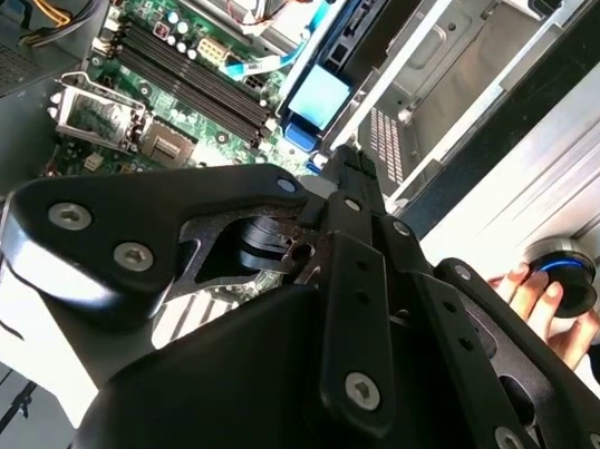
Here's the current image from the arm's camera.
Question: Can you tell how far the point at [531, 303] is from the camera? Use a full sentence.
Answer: The camera sees the point at [531, 303] at a depth of 39.5 cm.

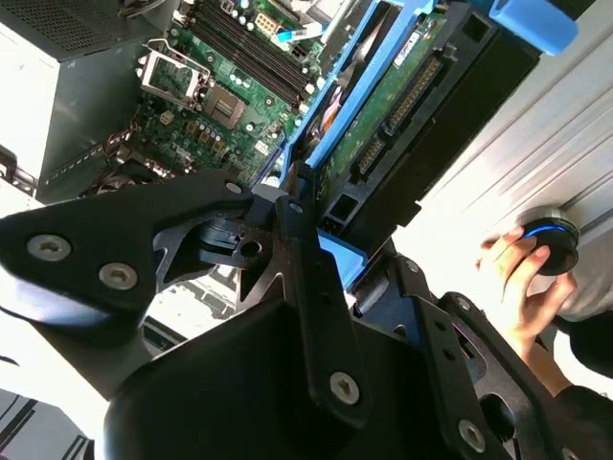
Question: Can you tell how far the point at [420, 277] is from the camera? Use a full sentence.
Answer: The camera sees the point at [420, 277] at a depth of 12.7 cm.

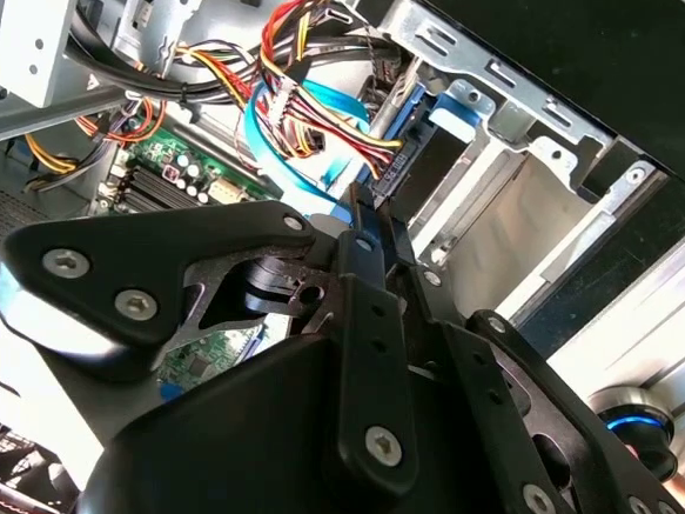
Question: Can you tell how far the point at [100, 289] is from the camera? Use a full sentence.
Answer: The camera sees the point at [100, 289] at a depth of 7.1 cm.

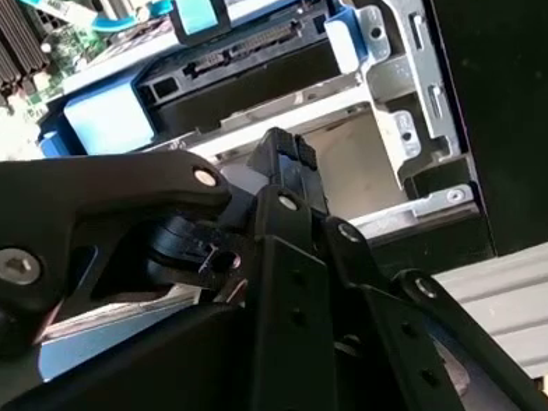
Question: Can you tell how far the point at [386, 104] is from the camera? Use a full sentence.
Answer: The camera sees the point at [386, 104] at a depth of 18.5 cm.

